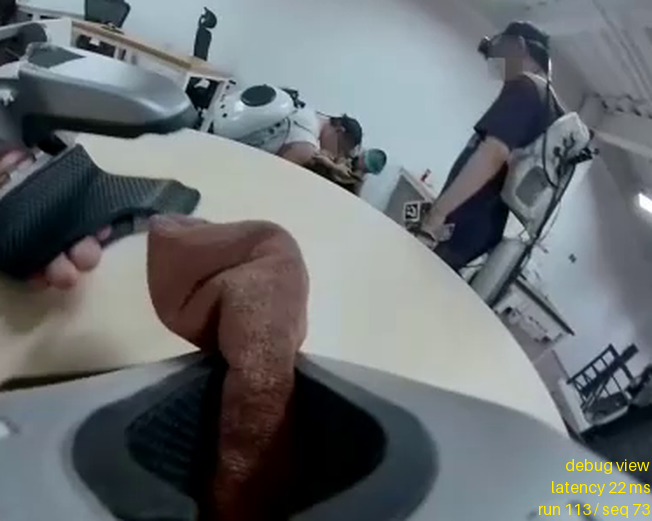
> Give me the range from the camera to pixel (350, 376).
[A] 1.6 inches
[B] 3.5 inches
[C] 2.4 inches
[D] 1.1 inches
B
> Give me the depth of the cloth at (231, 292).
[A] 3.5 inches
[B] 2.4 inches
A
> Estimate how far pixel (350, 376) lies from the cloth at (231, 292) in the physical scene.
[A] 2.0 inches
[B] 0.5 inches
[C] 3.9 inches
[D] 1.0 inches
A
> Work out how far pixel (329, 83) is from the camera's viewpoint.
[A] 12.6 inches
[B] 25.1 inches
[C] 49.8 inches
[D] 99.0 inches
D
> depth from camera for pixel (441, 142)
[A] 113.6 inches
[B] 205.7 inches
A
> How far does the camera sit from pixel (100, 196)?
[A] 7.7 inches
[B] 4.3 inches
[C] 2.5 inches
B
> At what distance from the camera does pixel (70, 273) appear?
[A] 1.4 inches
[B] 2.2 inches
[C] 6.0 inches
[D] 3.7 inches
D
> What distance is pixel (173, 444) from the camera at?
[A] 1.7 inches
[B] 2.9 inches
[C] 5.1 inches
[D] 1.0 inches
B
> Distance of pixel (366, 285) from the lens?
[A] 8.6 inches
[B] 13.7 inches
B
